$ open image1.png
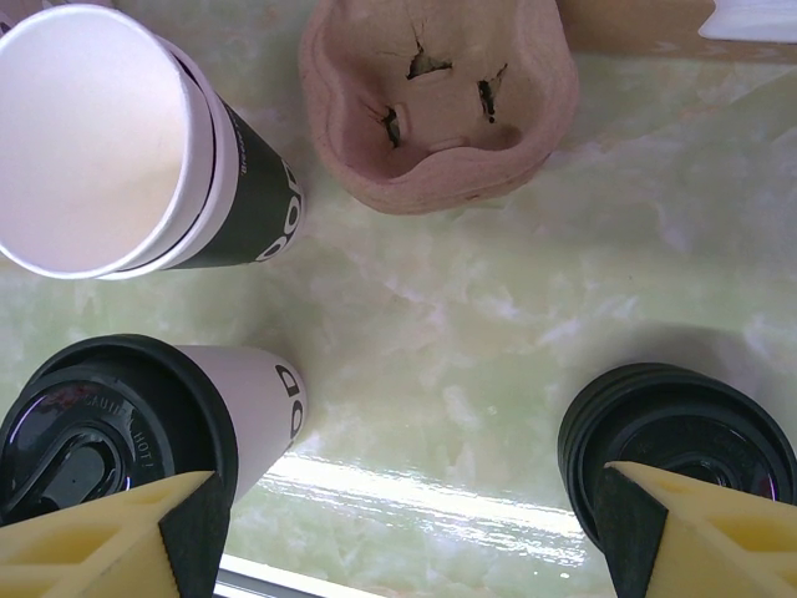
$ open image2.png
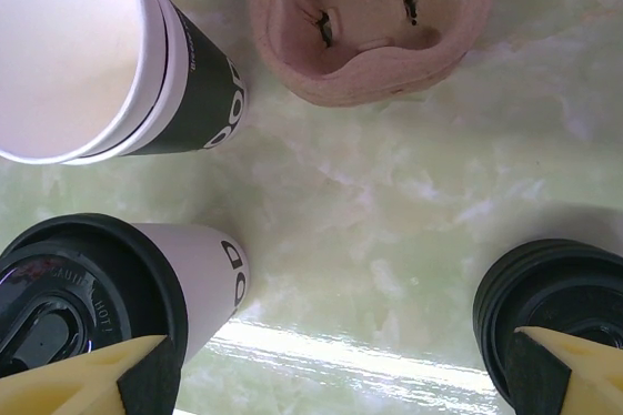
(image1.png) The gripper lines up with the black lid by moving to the right.
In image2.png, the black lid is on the right.
